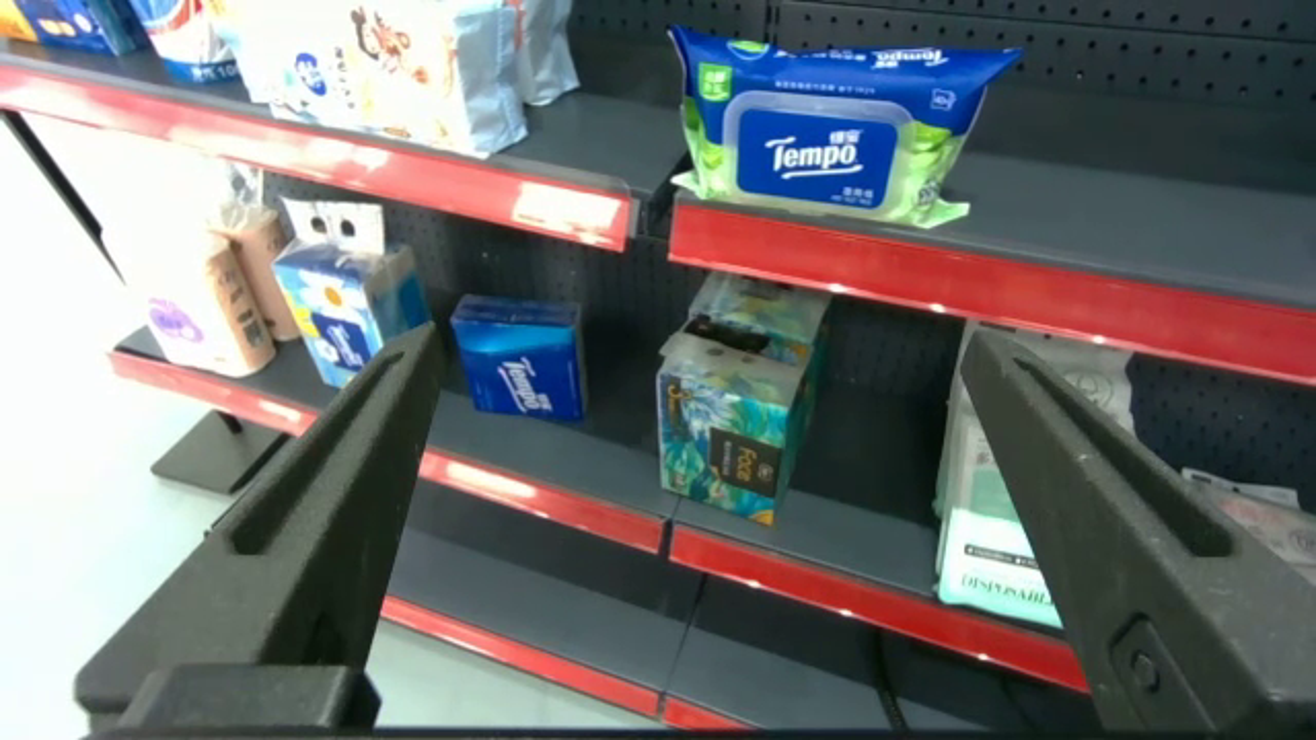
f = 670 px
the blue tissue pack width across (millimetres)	151
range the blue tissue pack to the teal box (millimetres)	300
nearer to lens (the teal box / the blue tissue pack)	teal box
